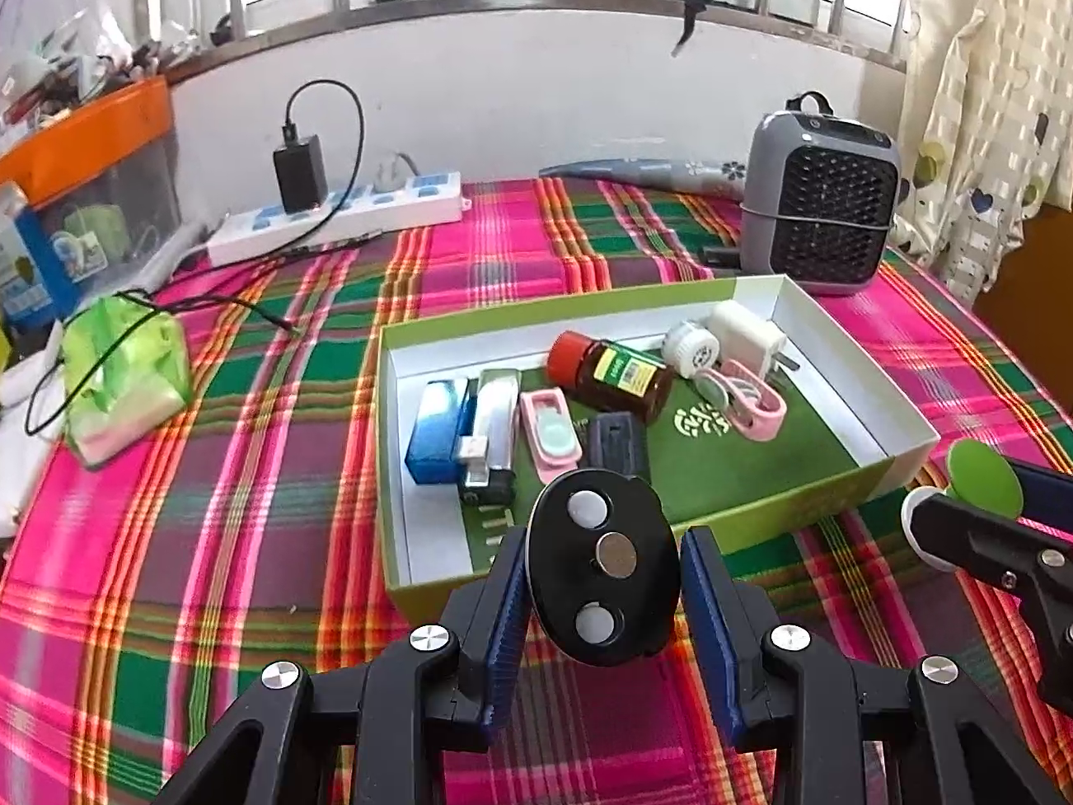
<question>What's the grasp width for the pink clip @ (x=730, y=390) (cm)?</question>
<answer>2.7 cm wide.</answer>
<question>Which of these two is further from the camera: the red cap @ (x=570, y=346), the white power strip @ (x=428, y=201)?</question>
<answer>The white power strip is the more distant one.</answer>
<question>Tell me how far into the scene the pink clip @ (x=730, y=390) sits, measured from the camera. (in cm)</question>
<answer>Maybe 24.3 cm.</answer>
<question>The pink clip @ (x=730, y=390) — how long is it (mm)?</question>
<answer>Looks like 47 mm.</answer>
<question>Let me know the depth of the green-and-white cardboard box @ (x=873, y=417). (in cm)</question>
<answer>24.6 cm, roughly.</answer>
